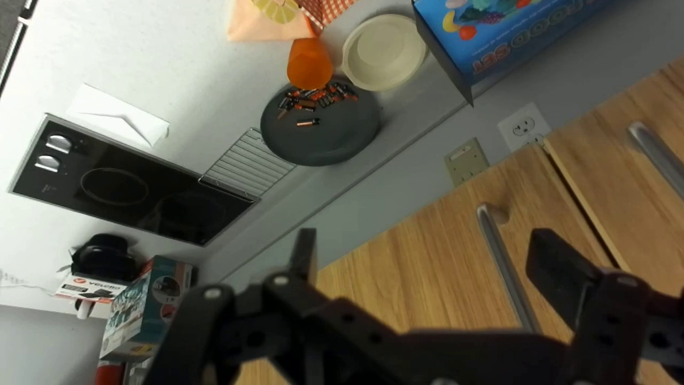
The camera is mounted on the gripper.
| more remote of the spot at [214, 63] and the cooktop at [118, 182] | cooktop at [118, 182] |
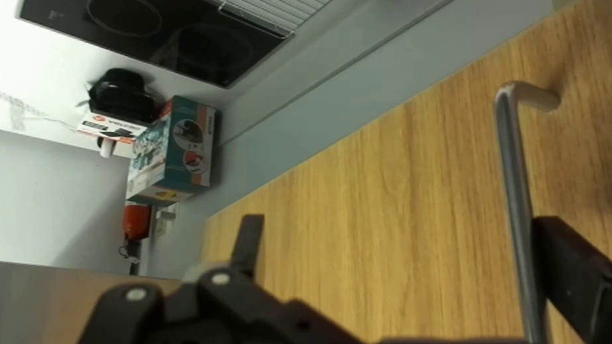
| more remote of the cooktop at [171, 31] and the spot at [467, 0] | cooktop at [171, 31] |
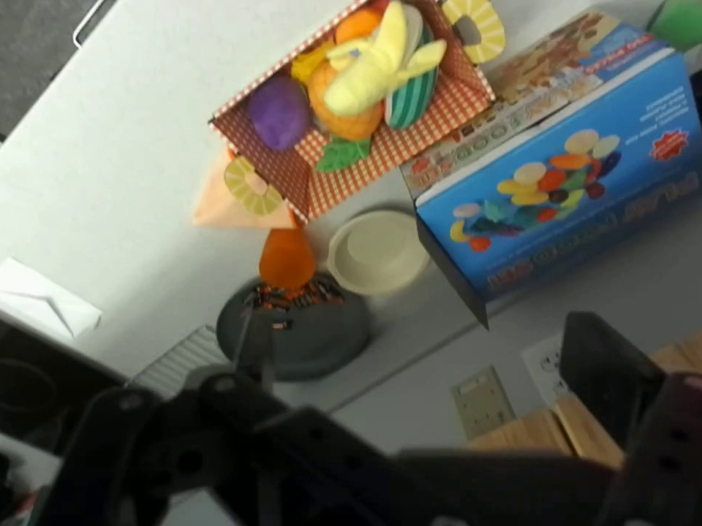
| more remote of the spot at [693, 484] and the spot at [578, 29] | spot at [578, 29] |
